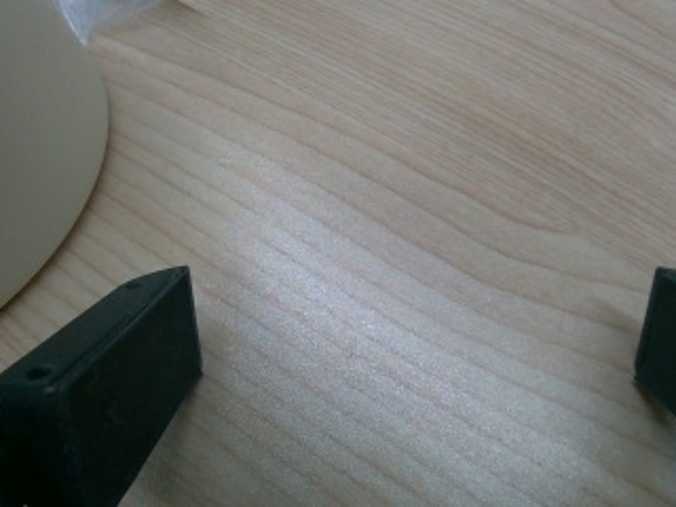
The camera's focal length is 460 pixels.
Check whether the distance from the camera to pixel (286, 125) is below 0.2 m.
Options: Yes | No
Yes
Distance of pixel (482, 427) from the lens?
Options: 0.264 m | 0.091 m | 0.185 m | 0.130 m
0.091 m
In three-dimensional space, how far apart are pixel (165, 372) and pixel (482, 427)?
Options: 0.033 m | 0.061 m
0.061 m
Compute the depth of pixel (626, 269) in camera coordinates.
Options: 0.102 m | 0.062 m
0.102 m
Pixel (609, 377) is how far from the camera?
Options: 0.092 m | 0.022 m | 0.045 m
0.092 m
what's the real distance pixel (634, 83) to pixel (286, 125)
Options: 0.100 m | 0.140 m
0.100 m
Work out how far pixel (96, 123) is from the camera's viewpoint.
Options: 0.126 m | 0.088 m
0.126 m
Check whether the distance from the camera to pixel (165, 372) exceeds 0.05 m.
Options: Yes | No
Yes
